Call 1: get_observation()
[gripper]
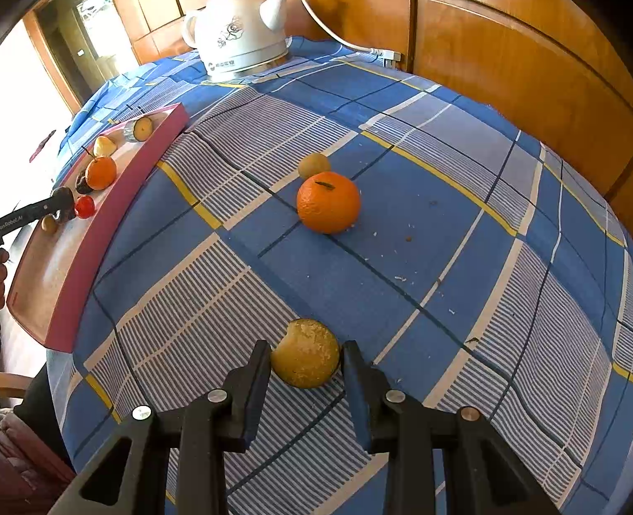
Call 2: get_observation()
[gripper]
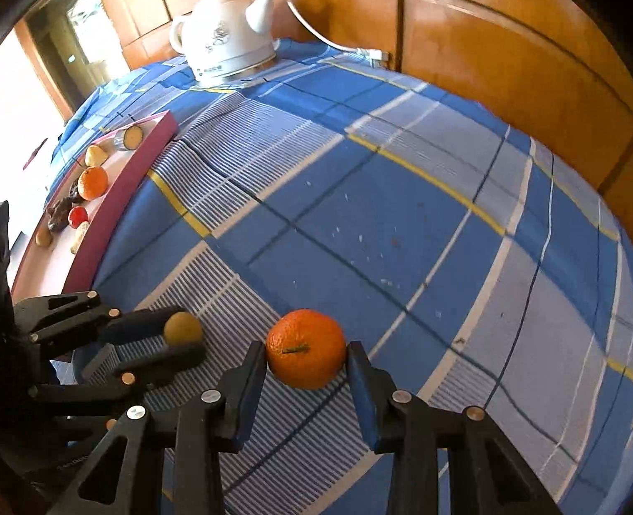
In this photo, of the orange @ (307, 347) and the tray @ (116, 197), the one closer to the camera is the orange.
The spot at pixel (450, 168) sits two hundred millimetres from the camera.
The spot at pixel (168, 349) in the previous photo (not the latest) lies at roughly one hundred thirty-three millimetres from the camera.
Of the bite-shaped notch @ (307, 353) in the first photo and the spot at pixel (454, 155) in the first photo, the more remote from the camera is the spot at pixel (454, 155) in the first photo.
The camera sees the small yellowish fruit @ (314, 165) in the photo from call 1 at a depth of one hundred seventy-seven millimetres.
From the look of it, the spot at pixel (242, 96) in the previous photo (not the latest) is two hundred sixty-three millimetres from the camera.
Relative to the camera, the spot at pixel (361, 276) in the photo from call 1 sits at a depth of one hundred fifty-four millimetres.
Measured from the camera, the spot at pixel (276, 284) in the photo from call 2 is one hundred fifty-eight millimetres away.
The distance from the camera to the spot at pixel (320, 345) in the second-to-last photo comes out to one hundred ten millimetres.
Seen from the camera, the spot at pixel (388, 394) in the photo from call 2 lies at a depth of seventy-seven millimetres.
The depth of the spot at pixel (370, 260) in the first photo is one hundred fifty-eight millimetres.
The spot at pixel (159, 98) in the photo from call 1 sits three hundred forty millimetres from the camera.
